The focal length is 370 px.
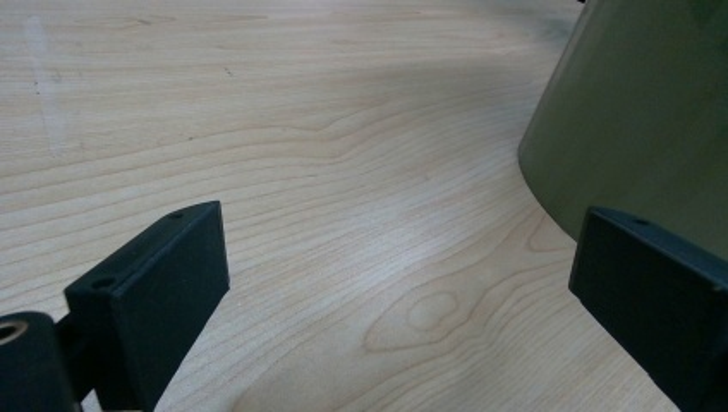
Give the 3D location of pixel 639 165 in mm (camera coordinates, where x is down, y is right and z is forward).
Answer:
(-17, 115, 154)

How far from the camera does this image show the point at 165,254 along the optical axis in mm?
68

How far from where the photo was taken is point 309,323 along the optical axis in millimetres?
131

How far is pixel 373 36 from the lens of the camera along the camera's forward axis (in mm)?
328

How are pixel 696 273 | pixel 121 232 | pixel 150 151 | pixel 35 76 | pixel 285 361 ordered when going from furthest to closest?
pixel 35 76 → pixel 150 151 → pixel 121 232 → pixel 285 361 → pixel 696 273

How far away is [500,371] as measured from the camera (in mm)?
132

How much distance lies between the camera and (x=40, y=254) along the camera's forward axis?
129 mm

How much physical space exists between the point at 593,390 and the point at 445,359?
0.181 feet

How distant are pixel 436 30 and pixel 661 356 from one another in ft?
1.201

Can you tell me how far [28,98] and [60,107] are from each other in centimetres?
1.7

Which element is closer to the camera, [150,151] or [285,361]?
[285,361]

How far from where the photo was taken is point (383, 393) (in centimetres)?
11.9

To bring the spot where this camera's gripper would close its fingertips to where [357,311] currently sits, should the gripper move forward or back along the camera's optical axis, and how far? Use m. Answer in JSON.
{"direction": "forward", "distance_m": 0.024}

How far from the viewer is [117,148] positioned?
17.2 centimetres

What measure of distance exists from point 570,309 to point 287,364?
11.9cm

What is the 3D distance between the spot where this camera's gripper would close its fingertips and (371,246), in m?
0.049

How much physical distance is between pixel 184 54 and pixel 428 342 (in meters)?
0.233

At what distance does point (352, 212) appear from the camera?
0.173m

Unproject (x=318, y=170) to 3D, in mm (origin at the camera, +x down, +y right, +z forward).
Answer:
(-18, -23, 189)

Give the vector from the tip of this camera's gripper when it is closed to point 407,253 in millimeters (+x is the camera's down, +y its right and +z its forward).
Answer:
(13, 9, 49)

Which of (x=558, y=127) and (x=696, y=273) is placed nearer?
(x=696, y=273)

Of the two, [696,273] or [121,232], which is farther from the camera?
[121,232]

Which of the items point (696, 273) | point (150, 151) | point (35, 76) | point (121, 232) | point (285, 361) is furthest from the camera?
point (35, 76)

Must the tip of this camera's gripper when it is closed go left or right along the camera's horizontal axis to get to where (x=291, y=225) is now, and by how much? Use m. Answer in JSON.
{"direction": "left", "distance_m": 0.041}

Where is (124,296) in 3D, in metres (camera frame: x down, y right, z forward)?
(0.014, -0.036, 0.056)

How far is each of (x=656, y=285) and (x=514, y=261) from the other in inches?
4.05

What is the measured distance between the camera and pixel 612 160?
16.3cm
